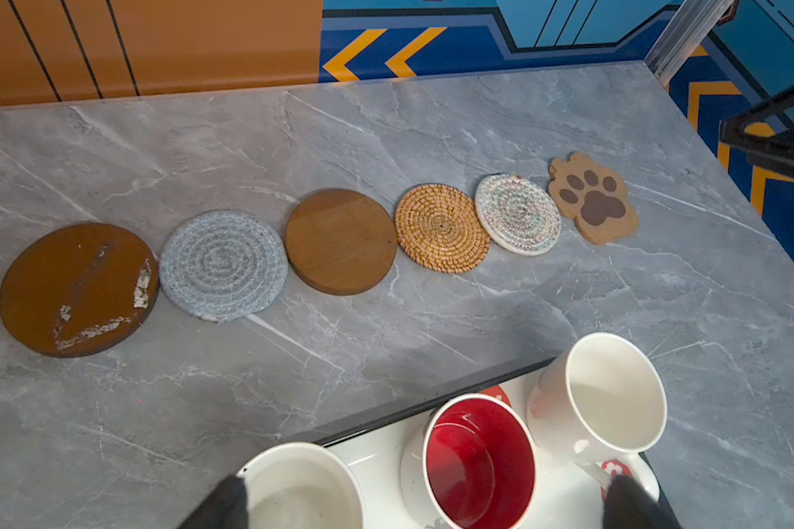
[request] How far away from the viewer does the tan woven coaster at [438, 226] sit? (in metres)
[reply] 0.508 metres
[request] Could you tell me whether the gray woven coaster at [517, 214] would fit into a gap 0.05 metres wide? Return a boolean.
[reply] false
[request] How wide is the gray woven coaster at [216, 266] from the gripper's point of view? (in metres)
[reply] 0.110 metres
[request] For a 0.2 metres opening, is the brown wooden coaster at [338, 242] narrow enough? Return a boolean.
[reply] true
